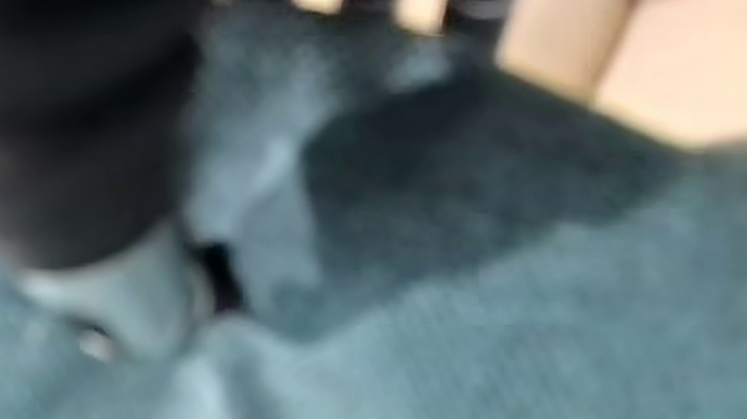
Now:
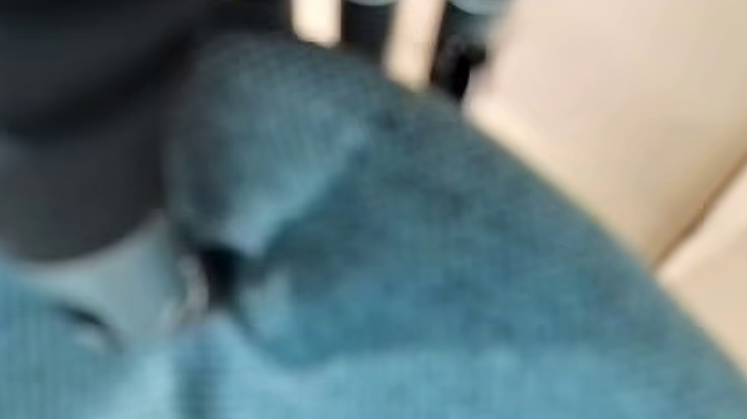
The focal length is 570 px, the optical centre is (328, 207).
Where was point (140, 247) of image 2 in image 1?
moved
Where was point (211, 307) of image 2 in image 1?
moved
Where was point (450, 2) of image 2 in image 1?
on the gripper
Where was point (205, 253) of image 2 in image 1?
on the gripper
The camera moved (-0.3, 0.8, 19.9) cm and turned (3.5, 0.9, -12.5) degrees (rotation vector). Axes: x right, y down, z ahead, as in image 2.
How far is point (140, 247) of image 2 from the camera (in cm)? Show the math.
Match in image 1: it moved, so can't triangulate
Depth ≈ 7.7 cm
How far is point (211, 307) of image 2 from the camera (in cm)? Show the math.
Match in image 1: it moved, so can't triangulate
Depth ≈ 9.2 cm
